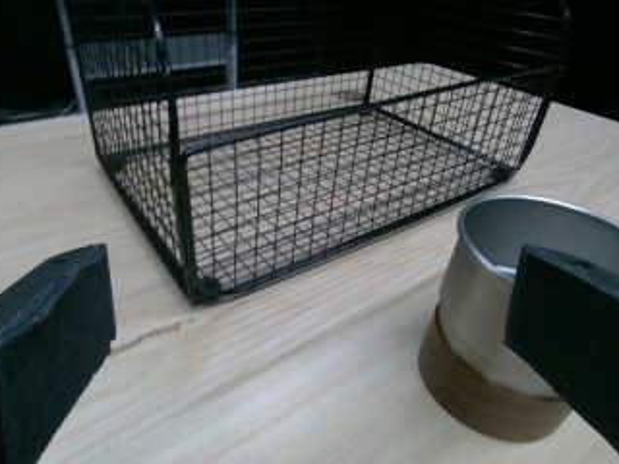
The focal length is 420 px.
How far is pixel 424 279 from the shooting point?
0.28 m

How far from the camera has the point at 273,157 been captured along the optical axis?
399mm

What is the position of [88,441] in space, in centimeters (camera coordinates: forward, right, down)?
(17.0, -9.4, 8.9)

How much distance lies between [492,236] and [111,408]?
0.642 feet

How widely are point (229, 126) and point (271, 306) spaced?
26.2 centimetres

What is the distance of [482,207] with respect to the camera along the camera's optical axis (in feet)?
0.65

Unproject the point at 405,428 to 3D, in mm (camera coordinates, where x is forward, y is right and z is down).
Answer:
(192, 42, 88)

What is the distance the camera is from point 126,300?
23.4 cm

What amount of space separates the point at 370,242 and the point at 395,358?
0.10 m

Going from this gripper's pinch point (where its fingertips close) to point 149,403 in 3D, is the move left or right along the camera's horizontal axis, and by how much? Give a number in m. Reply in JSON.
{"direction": "left", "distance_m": 0.073}

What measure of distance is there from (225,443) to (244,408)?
1.8 centimetres

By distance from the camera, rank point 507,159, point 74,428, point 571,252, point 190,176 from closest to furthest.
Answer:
point 74,428, point 571,252, point 190,176, point 507,159

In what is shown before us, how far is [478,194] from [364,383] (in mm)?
231

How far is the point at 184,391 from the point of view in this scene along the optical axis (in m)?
0.19

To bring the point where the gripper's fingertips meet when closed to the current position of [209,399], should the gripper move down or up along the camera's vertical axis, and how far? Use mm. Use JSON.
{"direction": "down", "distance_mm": 71}

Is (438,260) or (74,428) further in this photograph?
(438,260)

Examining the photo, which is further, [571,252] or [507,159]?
[507,159]

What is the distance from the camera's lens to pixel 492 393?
0.18 meters

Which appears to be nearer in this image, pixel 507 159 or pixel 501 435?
pixel 501 435

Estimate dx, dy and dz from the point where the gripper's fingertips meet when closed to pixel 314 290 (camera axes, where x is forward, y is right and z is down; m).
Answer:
(0.145, 0.003, 0.029)

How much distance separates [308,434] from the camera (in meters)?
0.18

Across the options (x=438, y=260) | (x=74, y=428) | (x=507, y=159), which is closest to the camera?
(x=74, y=428)

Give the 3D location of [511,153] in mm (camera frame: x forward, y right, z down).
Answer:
(457, 209, -82)

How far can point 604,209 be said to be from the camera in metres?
0.38

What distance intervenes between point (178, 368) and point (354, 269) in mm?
128

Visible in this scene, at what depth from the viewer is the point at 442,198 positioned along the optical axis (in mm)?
361

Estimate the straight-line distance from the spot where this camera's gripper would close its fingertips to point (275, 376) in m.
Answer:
0.11
